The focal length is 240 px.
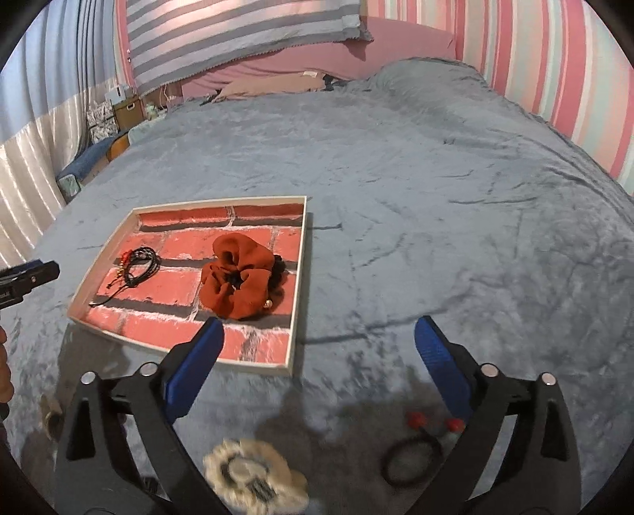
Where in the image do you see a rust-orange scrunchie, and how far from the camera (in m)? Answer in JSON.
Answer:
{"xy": [238, 277], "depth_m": 0.247}

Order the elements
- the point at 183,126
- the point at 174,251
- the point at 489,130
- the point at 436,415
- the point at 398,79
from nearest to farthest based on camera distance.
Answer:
the point at 436,415 → the point at 174,251 → the point at 489,130 → the point at 183,126 → the point at 398,79

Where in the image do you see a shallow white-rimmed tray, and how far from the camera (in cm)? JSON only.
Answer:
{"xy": [269, 342], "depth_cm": 22.5}

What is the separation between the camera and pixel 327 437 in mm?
162

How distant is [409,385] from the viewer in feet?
0.620

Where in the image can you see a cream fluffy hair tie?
(254, 475)

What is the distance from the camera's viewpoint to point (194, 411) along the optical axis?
17.1 cm

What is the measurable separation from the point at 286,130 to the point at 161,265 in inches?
20.84

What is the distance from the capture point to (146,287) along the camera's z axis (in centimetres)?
27.4

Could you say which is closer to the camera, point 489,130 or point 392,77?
point 489,130

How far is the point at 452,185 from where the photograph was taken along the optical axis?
40.8cm

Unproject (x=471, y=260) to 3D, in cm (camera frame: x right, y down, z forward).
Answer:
(20.8, 1.1, 28.3)

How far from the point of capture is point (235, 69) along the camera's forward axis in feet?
4.115

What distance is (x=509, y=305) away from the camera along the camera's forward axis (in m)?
0.221

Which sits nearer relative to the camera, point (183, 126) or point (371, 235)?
point (371, 235)

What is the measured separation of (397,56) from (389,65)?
0.742ft

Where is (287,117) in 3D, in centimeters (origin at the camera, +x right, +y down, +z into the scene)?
(-10.0, -46.8, 75.4)

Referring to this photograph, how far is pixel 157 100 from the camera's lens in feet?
4.532

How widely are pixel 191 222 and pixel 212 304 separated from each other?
0.206m

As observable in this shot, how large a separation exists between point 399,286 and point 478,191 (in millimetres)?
275
